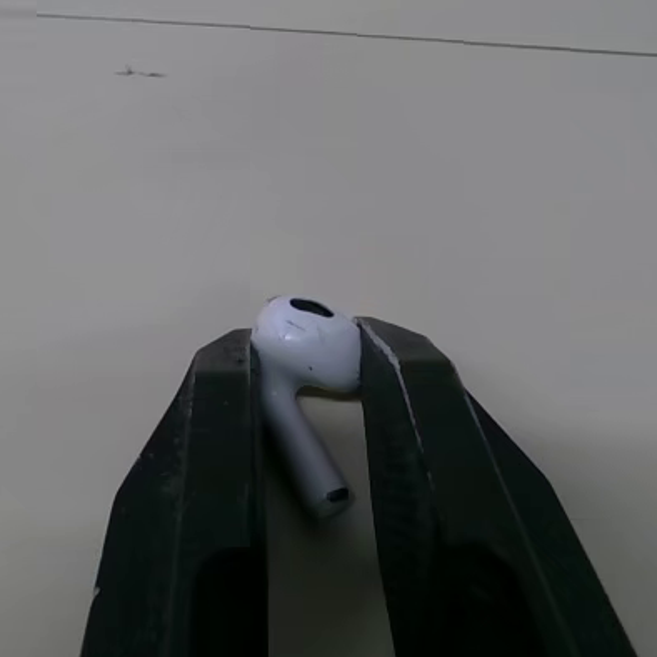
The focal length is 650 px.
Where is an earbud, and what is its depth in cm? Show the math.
Position in the image: (307, 346)
Opposite edges: (305, 299), (305, 507)
Size in the image = 507 − 299 = 208 px
Physical size ≈ 3.0 cm
Distance from the camera = focal length × physical size / size in the image = 650 × 3.0 / 208 = 9.4 cm
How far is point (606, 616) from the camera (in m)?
0.056
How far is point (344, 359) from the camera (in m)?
0.094
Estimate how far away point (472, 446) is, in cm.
6.7
